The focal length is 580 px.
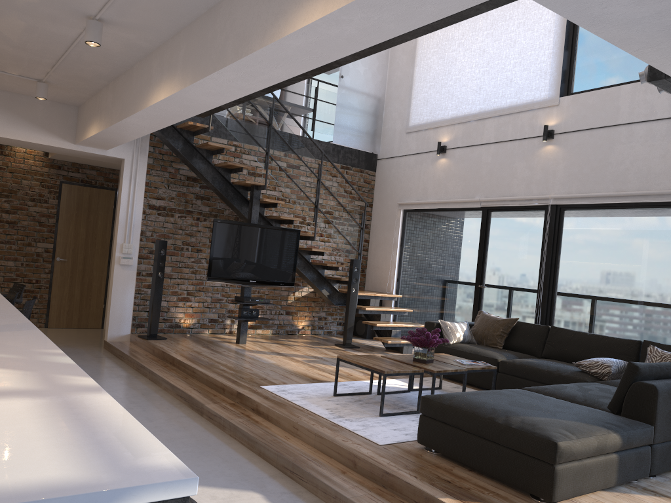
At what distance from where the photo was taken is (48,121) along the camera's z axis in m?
6.63

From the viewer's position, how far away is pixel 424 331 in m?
5.03

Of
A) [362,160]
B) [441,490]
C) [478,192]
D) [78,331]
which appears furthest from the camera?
[362,160]

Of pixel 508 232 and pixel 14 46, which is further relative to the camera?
pixel 508 232

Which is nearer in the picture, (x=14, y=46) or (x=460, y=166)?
(x=14, y=46)

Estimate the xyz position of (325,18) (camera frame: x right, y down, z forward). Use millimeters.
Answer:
(-42, -1080, 2595)

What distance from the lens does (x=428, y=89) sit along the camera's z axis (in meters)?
8.57

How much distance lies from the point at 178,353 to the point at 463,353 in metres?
3.02

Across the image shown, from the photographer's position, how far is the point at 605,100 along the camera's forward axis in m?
6.30

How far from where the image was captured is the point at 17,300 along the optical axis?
609 centimetres

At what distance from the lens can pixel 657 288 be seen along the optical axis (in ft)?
19.0

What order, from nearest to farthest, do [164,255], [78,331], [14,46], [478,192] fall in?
[14,46] → [164,255] → [478,192] → [78,331]

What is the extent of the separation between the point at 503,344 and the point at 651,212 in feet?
6.60

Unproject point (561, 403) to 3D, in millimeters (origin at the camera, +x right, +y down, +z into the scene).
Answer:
(1460, 925, 3746)

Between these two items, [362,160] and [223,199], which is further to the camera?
[362,160]

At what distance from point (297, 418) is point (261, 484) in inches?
30.9

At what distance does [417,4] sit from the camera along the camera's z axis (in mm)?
2368

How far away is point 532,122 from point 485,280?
2052 millimetres

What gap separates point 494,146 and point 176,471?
7040 millimetres

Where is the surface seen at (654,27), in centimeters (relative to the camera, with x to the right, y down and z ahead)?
(110, -80, 200)

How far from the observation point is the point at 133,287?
7291 millimetres

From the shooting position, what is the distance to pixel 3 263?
7.99 metres

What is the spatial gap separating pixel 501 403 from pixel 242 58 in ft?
8.31
